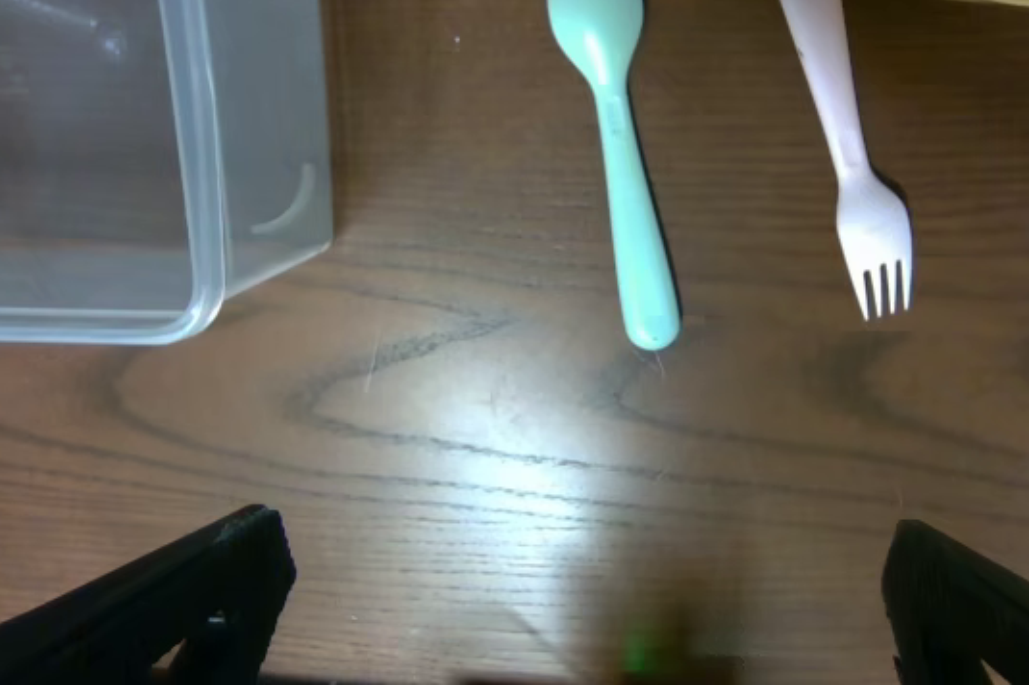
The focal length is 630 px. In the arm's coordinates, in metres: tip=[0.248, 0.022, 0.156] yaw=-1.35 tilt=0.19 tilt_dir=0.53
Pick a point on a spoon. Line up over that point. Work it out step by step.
Spoon: pixel (649, 312)
Where the gripper would land: (603, 321)
Gap right in the image ≈ 0.019 m
Gap up in the image ≈ 0.005 m
Image right, in the arm's axes = (cos(yaw), sin(yaw)) = (cos(-1.35), sin(-1.35)) = (0.219, -0.976)
Image up, in the arm's axes = (-sin(yaw), cos(yaw)) = (0.976, 0.219)
Move = gap right · image right + gap up · image up = 0.019 · (0.219, -0.976) + 0.005 · (0.976, 0.219) = (0.009, -0.017) m
Target = tip + move = (0.248, 0.022) + (0.009, -0.017) = (0.257, 0.005) m
Distance to move = √(0.009² + (-0.017)²) = 0.019 m
Lined up before the move (within 0.02 m)? 0.019 < 0.02, so yes
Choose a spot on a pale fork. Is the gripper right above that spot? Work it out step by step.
Pale fork: pixel (876, 224)
Where the gripper would land: (603, 321)
Gap right in the image ≈ 0.101 m
Gap up in the image ≈ 0.042 m
Image right, in the arm's axes = (cos(yaw), sin(yaw)) = (cos(-1.35), sin(-1.35)) = (0.219, -0.976)
Image up, in the arm's axes = (-sin(yaw), cos(yaw)) = (0.976, 0.219)
Move = gap right · image right + gap up · image up = 0.101 · (0.219, -0.976) + 0.042 · (0.976, 0.219) = (0.063, -0.089) m
Target = tip + move = (0.248, 0.022) + (0.063, -0.089) = (0.311, -0.067) m
Distance to move = √(0.063² + (-0.089)²) = 0.109 m
Lined up (within 0.02 m)? 0.109 ≥ 0.02, so no
